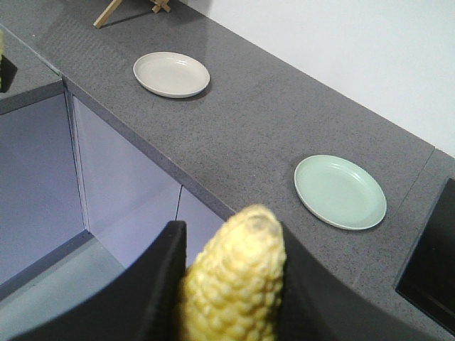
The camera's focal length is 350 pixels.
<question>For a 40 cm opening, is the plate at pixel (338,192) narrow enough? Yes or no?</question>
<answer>yes</answer>
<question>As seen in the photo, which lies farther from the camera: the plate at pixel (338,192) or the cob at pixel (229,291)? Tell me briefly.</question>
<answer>It would be the plate.</answer>
